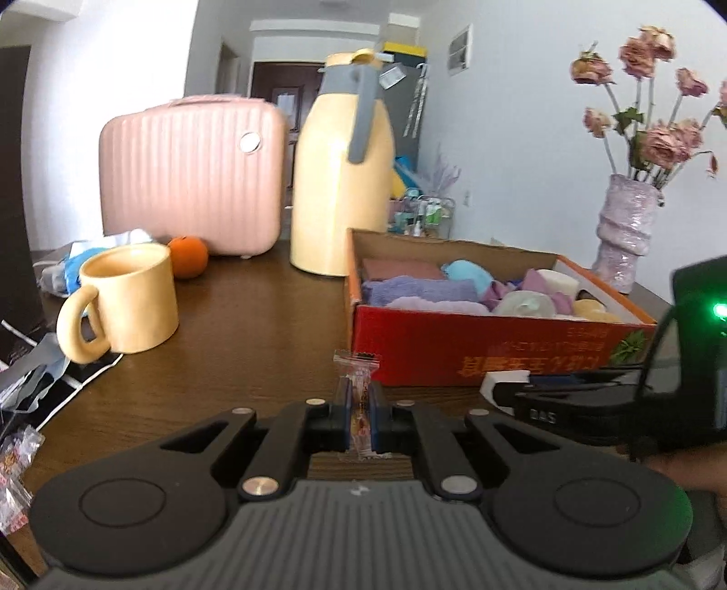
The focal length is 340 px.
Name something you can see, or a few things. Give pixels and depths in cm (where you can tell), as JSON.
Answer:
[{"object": "pink case", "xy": [191, 173], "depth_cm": 40.7}, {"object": "yellow mug", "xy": [127, 304], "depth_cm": 23.9}, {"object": "yellow jug", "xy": [341, 182], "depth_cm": 40.9}, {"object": "red cardboard box", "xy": [477, 354], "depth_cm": 25.3}, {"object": "clear-wrapped candy", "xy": [357, 377]}, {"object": "sponge", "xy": [502, 379], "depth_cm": 25.0}]

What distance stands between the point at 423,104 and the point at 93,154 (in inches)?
115.85

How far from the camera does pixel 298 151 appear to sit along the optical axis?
1.379 ft

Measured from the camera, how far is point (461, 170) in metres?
1.943

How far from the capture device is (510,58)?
1244 mm

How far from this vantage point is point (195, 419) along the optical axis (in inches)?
8.20

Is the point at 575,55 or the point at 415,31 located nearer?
the point at 575,55

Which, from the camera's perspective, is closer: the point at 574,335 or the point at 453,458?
the point at 453,458

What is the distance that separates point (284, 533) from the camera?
0.044 m

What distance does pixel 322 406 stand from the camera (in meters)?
0.099

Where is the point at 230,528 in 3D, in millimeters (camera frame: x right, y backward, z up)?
(-21, -43, -37)

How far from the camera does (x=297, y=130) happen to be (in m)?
4.164

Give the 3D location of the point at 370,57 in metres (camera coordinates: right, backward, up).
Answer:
(0.011, -0.351, 0.313)

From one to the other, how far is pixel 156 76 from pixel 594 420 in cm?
302.4

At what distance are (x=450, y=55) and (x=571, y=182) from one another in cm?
162.3

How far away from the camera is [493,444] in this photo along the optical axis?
0.071 m

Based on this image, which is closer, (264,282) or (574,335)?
(574,335)

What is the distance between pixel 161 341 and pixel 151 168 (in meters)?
0.277
